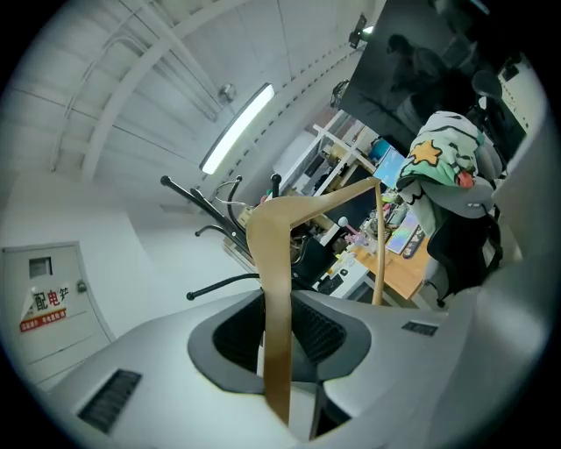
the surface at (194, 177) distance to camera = 1.7m
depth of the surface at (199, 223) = 1.8m
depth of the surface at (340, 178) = 1.6m
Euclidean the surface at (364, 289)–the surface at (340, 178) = 1.5m
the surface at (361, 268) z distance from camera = 1.0m
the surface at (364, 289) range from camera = 1.4m
